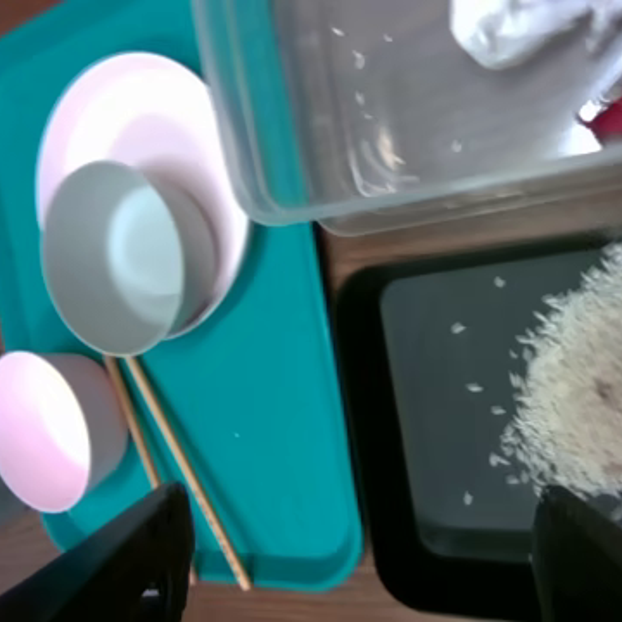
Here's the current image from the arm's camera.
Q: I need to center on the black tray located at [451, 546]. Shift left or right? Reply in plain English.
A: In the photo, the black tray located at [451, 546] is found to the right of the gripper.
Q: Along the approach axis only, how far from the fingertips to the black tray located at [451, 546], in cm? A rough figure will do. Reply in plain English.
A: The forward offset of the black tray located at [451, 546] from the gripper's fingertips along the approach axis is 17 centimetres.
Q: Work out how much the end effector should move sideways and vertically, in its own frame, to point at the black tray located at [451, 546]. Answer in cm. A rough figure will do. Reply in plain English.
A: The in-plane displacement from the gripper axis to the black tray located at [451, 546] amounts to 5 centimetres to the right and 19 centimetres down.
